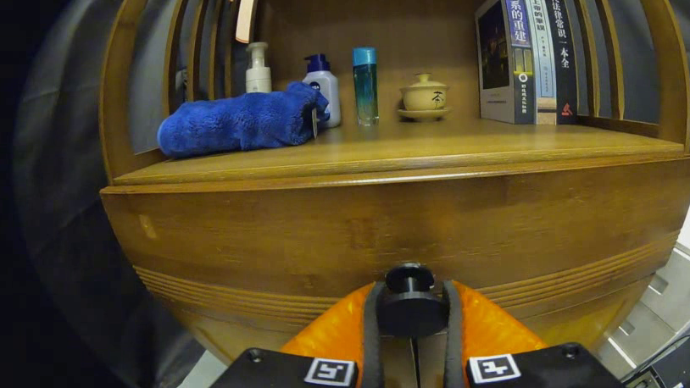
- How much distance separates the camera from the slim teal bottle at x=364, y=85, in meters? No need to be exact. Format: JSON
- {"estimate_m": 0.39}
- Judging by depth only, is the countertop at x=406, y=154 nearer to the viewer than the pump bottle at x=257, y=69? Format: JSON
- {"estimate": true}
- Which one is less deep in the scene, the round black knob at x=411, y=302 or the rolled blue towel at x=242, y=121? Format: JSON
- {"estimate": "round black knob"}
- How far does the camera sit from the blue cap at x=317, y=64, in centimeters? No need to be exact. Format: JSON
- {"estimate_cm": 40}
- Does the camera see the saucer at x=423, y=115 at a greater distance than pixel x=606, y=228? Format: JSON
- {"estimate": true}
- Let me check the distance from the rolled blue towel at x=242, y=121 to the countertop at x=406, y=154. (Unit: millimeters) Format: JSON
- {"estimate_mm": 155}
